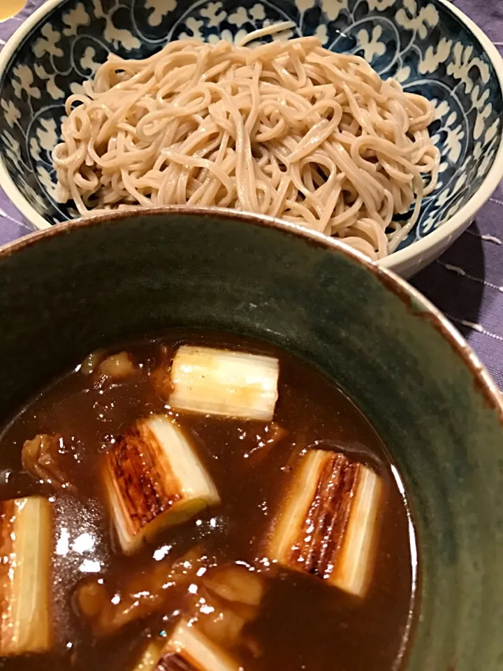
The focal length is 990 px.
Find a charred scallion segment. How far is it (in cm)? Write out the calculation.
Location: (329, 521)
Opposite edges: (329, 582), (330, 452)
Size in pixels = sqrt((330 - 329)**2 + (582 - 452)**2) = 130 px
Physical size ~ 3.7 cm
Depth = focal length * physical size / size in pixels = 990 * 3.7 / 130 = 28.2 cm
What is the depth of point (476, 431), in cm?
25.5
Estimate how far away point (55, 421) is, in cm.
30.2
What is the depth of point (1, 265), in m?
0.274
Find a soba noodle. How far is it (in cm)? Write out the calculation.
Location: (251, 138)
Opposite edges: (64, 121), (439, 155)
Size in pixels = sqrt((439 - 64)**2 + (155 - 121)**2) = 377 px
Physical size ~ 16.0 cm
Depth = focal length * physical size / size in pixels = 990 * 16.0 / 377 = 42.0 cm
